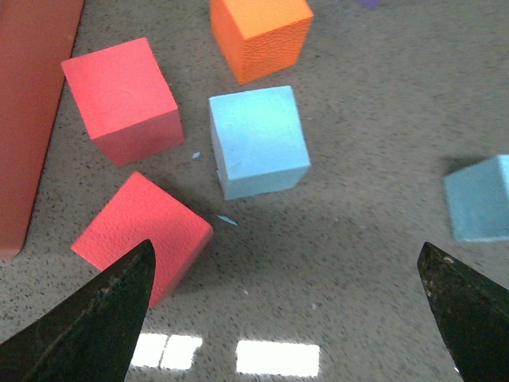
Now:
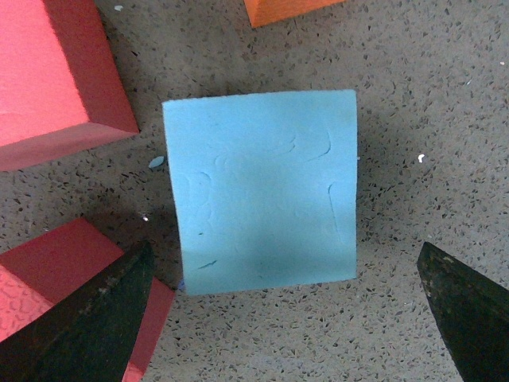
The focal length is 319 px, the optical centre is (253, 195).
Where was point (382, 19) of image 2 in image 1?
[305, 74]
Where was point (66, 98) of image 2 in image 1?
[167, 100]
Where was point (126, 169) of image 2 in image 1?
[178, 161]
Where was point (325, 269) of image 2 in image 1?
[294, 161]
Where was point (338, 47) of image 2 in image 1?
hidden
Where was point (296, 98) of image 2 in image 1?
[265, 91]
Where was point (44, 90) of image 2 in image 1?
[159, 98]
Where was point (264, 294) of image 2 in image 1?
[270, 228]
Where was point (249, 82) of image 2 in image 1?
hidden
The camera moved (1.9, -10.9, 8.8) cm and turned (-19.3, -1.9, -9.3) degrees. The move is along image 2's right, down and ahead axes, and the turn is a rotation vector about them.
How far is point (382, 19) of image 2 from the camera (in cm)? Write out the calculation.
In image 1: (305, 74)
Lens distortion: small
Without the rotation = (305, 74) rotated by (19.3, 1.9, 9.3) degrees = (362, -60)
Disparity in y = -60 - 19 = -79 px
Pixels from centre = -60 - 195 = -255 px
Depth = (focal length * move down - pixels from centre * move ahead) / disparity = (319 * (-10.9) - (-255) * 8.8) / (-79) = (-3477.1 - (-2244)) / (-79) = -1233.1 / (-79) = 15.6 cm
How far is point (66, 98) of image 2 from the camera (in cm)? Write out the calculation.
In image 1: (167, 100)
Lens distortion: small
Without the rotation = (167, 100) rotated by (19.3, 1.9, 9.3) degrees = (192, -49)
Disparity in y = -49 - 98 = -147 px
Pixels from centre = -49 - 195 = -244 px
Depth = (focal length * move down - pixels from centre * move ahead) / disparity = (319 * (-10.9) - (-244) * 8.8) / (-147) = (-3477.1 - (-2147.2)) / (-147) = -1329.9 / (-147) = 9.0 cm
